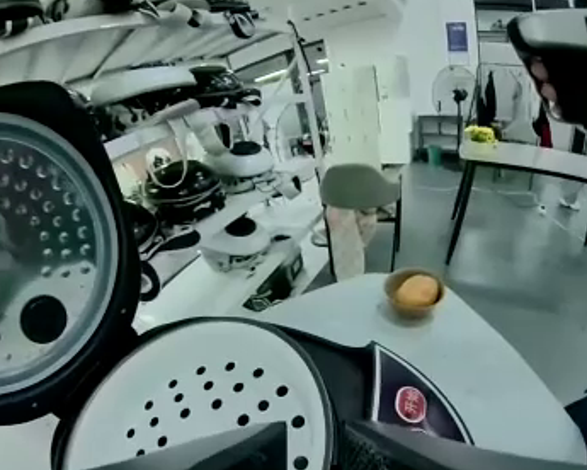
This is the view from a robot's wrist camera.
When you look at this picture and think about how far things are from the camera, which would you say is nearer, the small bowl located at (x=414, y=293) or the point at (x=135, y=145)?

the small bowl located at (x=414, y=293)

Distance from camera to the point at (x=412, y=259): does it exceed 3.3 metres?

nope

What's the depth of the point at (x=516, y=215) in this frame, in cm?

212.5 centimetres

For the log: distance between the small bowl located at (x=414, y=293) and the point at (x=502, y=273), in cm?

166.1 centimetres

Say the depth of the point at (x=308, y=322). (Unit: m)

0.487 metres

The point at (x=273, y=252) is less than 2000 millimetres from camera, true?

yep

